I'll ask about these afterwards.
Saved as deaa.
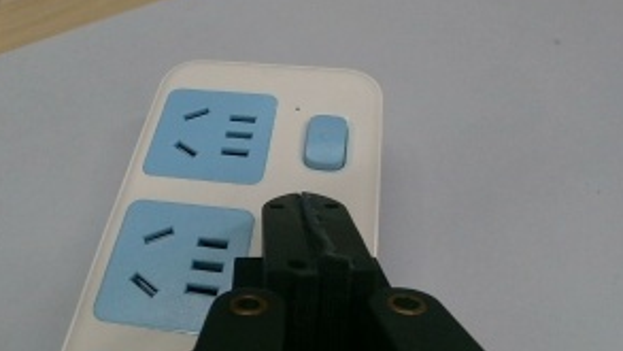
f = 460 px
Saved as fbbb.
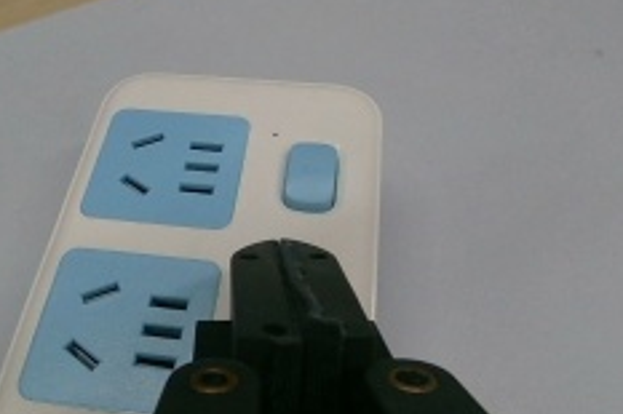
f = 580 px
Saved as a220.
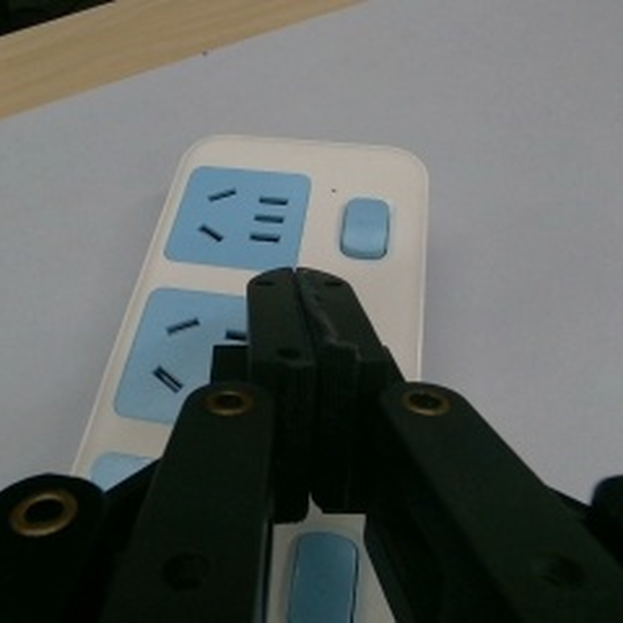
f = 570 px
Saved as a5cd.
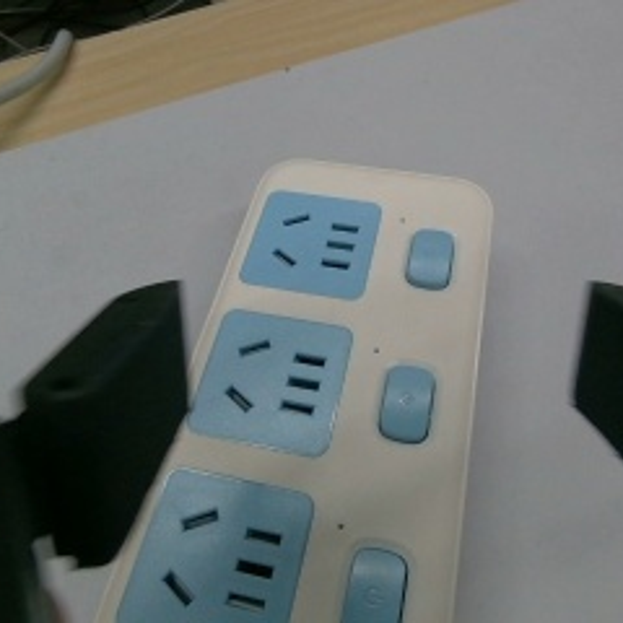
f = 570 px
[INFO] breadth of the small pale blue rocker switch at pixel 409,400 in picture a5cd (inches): 0.5
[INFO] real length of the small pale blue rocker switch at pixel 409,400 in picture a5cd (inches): 0.7
